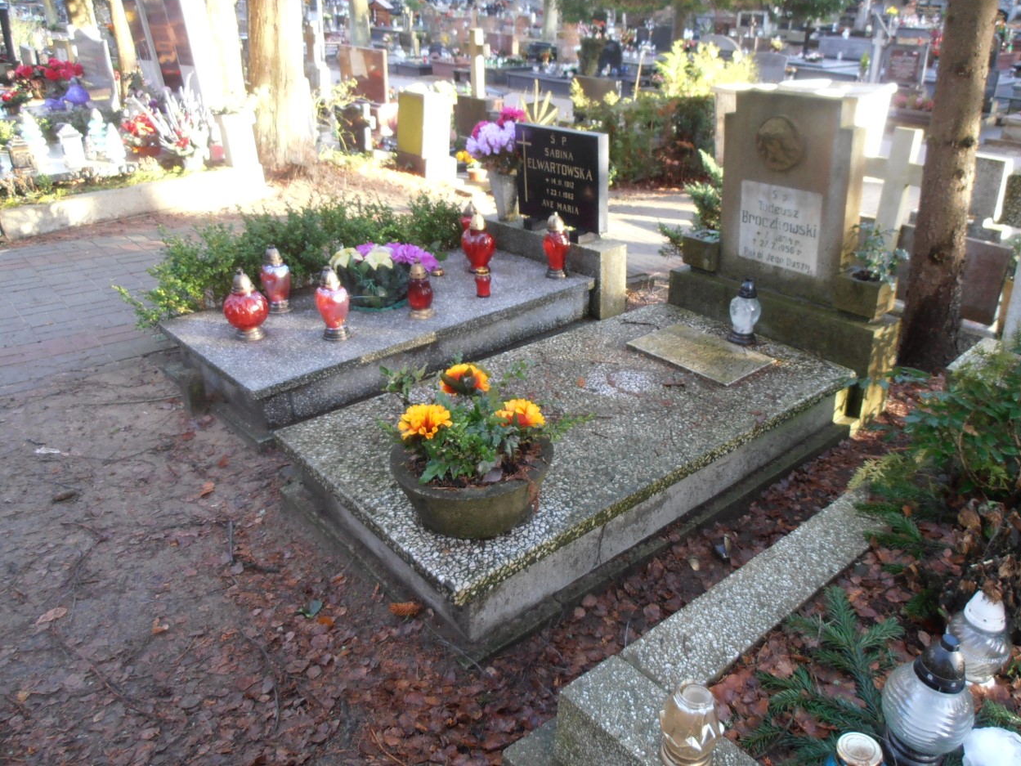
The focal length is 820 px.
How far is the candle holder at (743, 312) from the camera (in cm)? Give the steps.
Edges: (746, 279), (746, 345)
Real span ≈ 26.8 cm
Apparent span = 345 − 279 = 66 px
Depth = focal length × real span / apparent span = 820 × 26.8 / 66 = 333.0 cm
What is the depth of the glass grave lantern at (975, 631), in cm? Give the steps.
Edges: (980, 590), (980, 684)
Real span ≈ 21.3 cm
Apparent span = 684 − 590 = 94 px
Depth = focal length × real span / apparent span = 820 × 21.3 / 94 = 185.8 cm
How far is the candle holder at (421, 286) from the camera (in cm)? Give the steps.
Edges: (420, 262), (420, 319)
Real span ≈ 24.6 cm
Apparent span = 319 − 262 = 57 px
Depth = focal length × real span / apparent span = 820 × 24.6 / 57 = 353.9 cm
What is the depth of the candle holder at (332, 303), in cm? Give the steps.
Edges: (331, 266), (331, 340)
Real span ≈ 29.4 cm
Apparent span = 340 − 266 = 74 px
Depth = focal length × real span / apparent span = 820 × 29.4 / 74 = 325.8 cm
